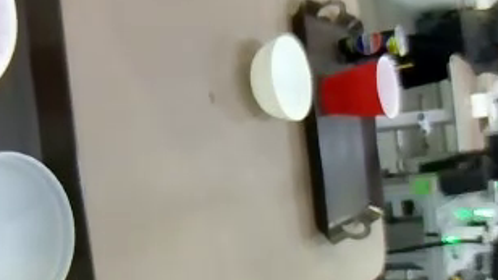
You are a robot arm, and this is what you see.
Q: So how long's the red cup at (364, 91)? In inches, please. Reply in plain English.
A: The actual length of the red cup at (364, 91) is close to 5.1 in.
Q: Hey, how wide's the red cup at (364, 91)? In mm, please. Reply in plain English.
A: The red cup at (364, 91) is roughly 87 mm across.
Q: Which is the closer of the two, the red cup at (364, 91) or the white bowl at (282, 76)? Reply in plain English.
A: Weighing the red cup at (364, 91) against the white bowl at (282, 76) for camera distance, the nearer is the white bowl.
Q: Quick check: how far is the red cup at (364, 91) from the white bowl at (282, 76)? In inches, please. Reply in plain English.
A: The white bowl at (282, 76) lies at a distance from the red cup at (364, 91) of about 8.8 in.
